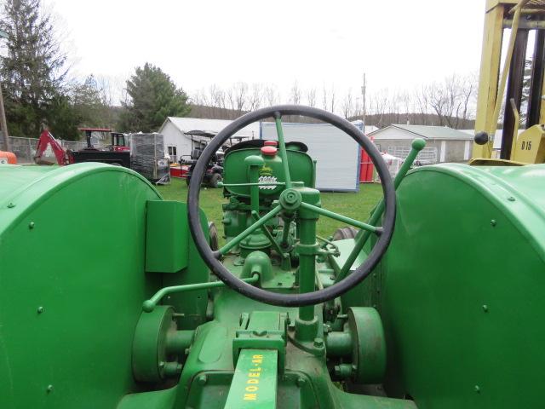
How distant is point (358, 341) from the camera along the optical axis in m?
1.65

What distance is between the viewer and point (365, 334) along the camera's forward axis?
5.44 ft

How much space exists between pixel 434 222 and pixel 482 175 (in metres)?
0.26

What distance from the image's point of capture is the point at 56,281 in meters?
1.13

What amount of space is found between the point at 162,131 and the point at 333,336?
2892 centimetres

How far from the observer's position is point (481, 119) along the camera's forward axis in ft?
10.7

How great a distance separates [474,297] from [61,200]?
1.21 m

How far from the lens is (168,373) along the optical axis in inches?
67.5

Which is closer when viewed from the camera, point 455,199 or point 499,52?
point 455,199

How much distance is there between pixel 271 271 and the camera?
2.14 meters

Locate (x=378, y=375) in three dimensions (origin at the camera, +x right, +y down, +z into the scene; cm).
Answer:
(44, 72, 166)

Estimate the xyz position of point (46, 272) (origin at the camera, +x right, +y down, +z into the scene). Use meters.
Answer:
(-0.62, 0.19, 1.08)

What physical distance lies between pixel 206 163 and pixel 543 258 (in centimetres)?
100

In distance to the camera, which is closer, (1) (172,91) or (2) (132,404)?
(2) (132,404)

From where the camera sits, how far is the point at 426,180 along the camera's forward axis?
1.47m

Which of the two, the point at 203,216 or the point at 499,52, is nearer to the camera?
the point at 203,216

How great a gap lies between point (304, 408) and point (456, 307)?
0.62m

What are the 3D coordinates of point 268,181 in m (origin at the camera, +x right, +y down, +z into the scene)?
(-0.03, -0.16, 2.68)

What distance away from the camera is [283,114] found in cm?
141

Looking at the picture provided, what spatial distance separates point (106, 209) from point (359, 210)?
747 centimetres

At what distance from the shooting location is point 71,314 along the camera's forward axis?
1.20m

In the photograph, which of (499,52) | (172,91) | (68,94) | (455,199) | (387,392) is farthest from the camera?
(172,91)

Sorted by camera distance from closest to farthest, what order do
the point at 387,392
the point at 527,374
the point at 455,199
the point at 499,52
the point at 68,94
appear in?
the point at 527,374
the point at 455,199
the point at 387,392
the point at 499,52
the point at 68,94
